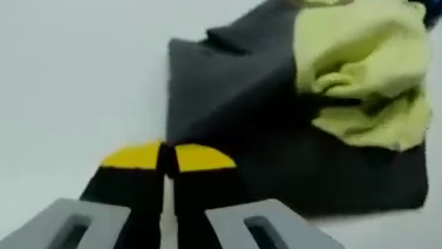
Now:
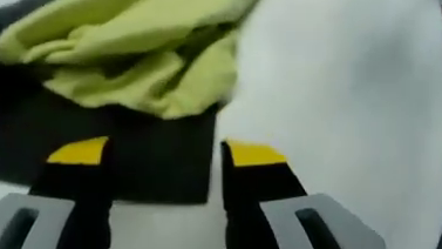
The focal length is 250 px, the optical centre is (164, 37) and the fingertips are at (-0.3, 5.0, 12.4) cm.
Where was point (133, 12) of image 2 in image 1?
[380, 55]
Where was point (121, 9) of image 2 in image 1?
[371, 50]
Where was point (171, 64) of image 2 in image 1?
[404, 106]
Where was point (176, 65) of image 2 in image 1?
[405, 106]
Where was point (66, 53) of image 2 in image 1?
[348, 88]
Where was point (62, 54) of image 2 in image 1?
[345, 89]
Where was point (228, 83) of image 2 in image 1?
[428, 121]
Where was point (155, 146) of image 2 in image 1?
[394, 172]
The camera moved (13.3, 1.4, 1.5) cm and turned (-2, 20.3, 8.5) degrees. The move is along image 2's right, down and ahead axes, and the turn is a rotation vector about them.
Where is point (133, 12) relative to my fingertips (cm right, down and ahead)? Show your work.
Same point in image 1: (380, 55)
Lens distortion: too large to triangulate
Depth by eye ≈ 17.3 cm
Right of the camera = (x − centre x) × depth / focal length = (133 − 164) × 17.3 / 250 = -2.1 cm
Down from the camera = (y − centre y) × depth / focal length = (12 − 37) × 17.3 / 250 = -1.7 cm
From the fingertips = (right, down, depth) − fingertips = (-2.1, -1.7, 17.3) − (-0.3, 5.0, 12.4) = (-1.8, -6.7, 4.9) cm
Between the fingers? no
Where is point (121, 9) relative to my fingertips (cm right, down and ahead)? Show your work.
Same point in image 1: (371, 50)
Lens distortion: too large to triangulate
Depth by eye ≈ 17.8 cm
Right of the camera = (x − centre x) × depth / focal length = (121 − 164) × 17.8 / 250 = -3.1 cm
Down from the camera = (y − centre y) × depth / focal length = (9 − 37) × 17.8 / 250 = -2.0 cm
From the fingertips = (right, down, depth) − fingertips = (-3.1, -2.0, 17.8) − (-0.3, 5.0, 12.4) = (-2.8, -7.0, 5.4) cm
Between the fingers? no
